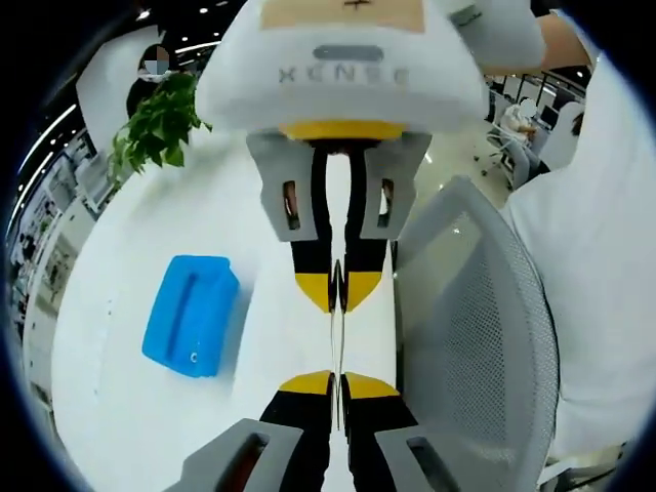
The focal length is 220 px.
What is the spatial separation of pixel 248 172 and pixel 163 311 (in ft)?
1.240

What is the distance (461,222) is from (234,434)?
11.53 inches

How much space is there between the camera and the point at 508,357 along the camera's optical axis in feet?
0.508

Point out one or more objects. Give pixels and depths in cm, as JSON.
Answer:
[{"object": "blue container", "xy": [169, 339], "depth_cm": 24.2}]

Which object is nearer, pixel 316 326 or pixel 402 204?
pixel 402 204

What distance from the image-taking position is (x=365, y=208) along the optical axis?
10.1cm

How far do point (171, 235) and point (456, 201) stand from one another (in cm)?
53.9

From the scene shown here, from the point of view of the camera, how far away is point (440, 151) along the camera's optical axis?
2.006m

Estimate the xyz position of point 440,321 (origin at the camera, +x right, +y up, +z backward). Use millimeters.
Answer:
(132, -72, -261)

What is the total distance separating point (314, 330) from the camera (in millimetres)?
270

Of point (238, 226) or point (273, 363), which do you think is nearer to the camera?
point (273, 363)

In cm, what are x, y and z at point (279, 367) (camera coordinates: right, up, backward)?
(-7.7, -12.6, -24.4)

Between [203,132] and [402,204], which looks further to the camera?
[203,132]

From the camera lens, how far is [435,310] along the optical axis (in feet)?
0.894

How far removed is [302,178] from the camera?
9.0cm

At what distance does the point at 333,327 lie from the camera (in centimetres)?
27.2

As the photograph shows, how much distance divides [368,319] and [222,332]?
0.202m

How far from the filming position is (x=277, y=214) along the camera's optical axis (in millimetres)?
101
